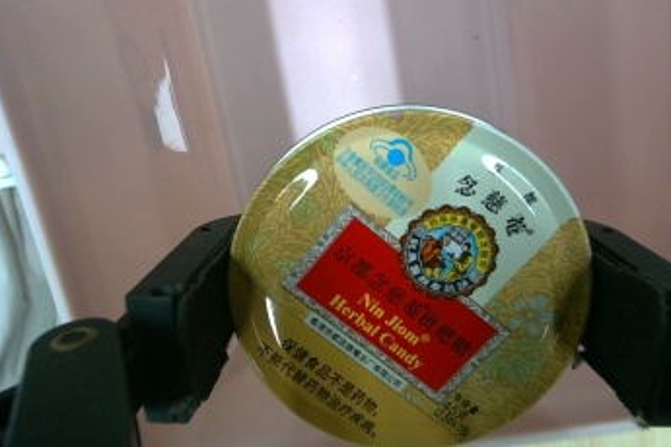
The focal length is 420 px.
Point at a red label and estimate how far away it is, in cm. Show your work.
Pixel: (426, 331)
Opposite edges: (326, 251), (466, 363)
Apparent size = √((466 - 326)² + (363 - 251)²) = 179 px
Actual size ≈ 3.1 cm
Distance from the camera = focal length × actual size / apparent size = 420 × 3.1 / 179 = 7.3 cm
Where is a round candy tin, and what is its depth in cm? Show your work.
Pixel: (411, 257)
Opposite edges: (230, 275), (588, 275)
Apparent size = 588 - 230 = 358 px
Actual size ≈ 6.1 cm
Distance from the camera = focal length × actual size / apparent size = 420 × 6.1 / 358 = 7.2 cm
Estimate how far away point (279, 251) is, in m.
0.07
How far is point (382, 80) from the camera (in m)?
0.21
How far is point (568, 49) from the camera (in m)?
0.20
